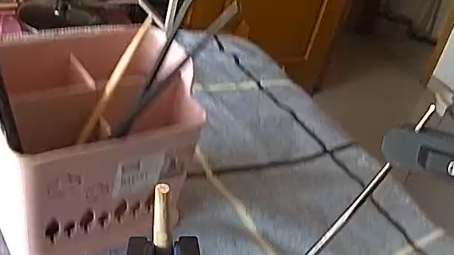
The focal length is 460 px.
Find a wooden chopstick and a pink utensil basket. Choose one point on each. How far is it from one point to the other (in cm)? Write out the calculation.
Wooden chopstick: pixel (124, 64), depth: about 31.7 cm
Pink utensil basket: pixel (62, 200), depth: about 30.0 cm
Offset in the image plane: about 10.3 cm
Depth offset = 31.7 - 30.0 = 1.7 cm
Distance = sqrt(offset in the image plane^2 + depth offset^2) = sqrt(10.3^2 + 1.7^2) = 10.4 cm
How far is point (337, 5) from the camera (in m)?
1.86
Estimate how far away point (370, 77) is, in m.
2.58
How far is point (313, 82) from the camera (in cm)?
211.5
